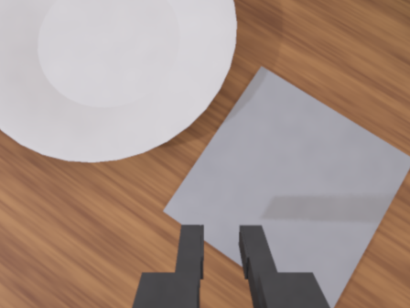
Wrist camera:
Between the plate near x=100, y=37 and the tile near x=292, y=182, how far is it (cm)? 15.1 cm.
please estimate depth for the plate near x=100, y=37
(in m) 0.215 m.
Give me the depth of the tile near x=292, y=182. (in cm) 19.8 cm.
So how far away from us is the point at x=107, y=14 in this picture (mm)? 217 mm.
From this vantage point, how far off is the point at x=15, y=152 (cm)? 21.1 cm.
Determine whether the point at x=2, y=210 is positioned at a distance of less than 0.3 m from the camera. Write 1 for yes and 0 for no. 1
